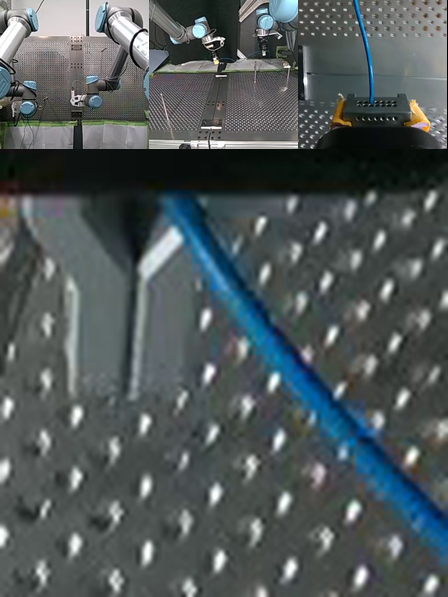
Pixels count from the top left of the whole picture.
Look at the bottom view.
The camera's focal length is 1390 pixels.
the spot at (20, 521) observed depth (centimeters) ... 37
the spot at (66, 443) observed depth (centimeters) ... 39
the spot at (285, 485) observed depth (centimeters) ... 40
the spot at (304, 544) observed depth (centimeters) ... 39
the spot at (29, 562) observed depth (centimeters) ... 36
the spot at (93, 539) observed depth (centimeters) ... 37
